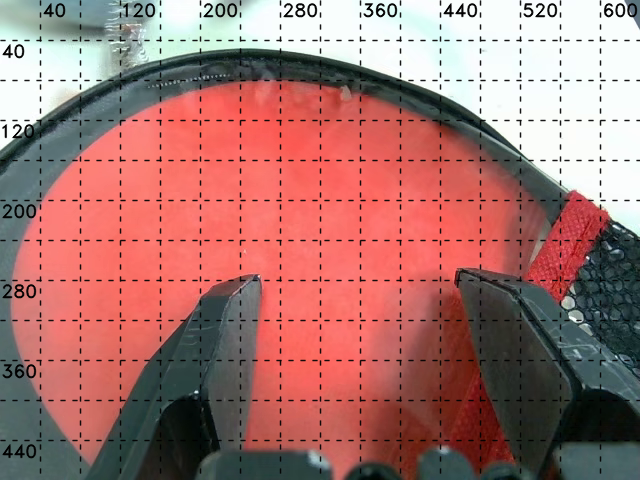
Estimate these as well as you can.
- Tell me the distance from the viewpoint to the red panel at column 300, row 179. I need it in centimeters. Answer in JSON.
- {"result_cm": 13.1}
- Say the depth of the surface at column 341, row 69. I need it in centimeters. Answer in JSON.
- {"result_cm": 15.2}
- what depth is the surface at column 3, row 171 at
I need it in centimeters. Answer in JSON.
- {"result_cm": 11.6}
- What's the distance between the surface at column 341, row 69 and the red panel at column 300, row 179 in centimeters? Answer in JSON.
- {"result_cm": 5.2}
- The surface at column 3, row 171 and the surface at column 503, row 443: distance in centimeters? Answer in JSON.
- {"result_cm": 15.2}
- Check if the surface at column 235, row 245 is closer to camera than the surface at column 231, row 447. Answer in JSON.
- {"result": false}
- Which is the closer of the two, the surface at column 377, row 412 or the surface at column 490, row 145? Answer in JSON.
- {"result": "surface at column 377, row 412"}
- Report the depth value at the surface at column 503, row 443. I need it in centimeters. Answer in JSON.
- {"result_cm": 8.4}
